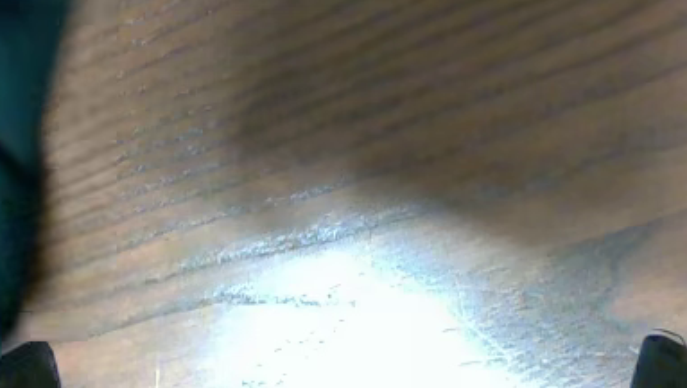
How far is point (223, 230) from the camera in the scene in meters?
0.150

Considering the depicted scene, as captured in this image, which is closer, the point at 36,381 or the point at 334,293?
the point at 36,381

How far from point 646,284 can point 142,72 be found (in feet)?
0.436

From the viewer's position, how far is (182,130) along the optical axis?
0.148 m

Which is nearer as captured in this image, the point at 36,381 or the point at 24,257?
the point at 36,381

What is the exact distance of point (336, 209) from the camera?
144 millimetres

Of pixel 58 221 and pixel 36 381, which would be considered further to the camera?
pixel 58 221

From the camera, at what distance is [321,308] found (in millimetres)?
149

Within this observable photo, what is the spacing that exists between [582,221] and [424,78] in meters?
0.050

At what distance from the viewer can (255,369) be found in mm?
154

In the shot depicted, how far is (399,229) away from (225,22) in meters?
0.066

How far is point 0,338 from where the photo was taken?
162mm

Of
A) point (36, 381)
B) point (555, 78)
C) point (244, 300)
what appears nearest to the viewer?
point (36, 381)

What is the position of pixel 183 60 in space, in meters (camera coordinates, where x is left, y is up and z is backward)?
(0.040, 0.034, -0.145)

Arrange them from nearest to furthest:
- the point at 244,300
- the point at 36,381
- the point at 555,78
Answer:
the point at 36,381, the point at 555,78, the point at 244,300

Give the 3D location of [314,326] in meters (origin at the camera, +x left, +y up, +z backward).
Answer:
(0.007, -0.033, -0.150)

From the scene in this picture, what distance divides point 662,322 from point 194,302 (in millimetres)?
115

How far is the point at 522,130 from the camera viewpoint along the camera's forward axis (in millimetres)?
135

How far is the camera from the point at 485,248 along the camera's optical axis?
0.459 feet

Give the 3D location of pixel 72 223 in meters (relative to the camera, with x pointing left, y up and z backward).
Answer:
(0.073, -0.008, -0.157)

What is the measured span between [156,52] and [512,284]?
105 millimetres

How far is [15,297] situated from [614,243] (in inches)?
6.16

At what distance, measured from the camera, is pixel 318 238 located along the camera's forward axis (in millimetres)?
146
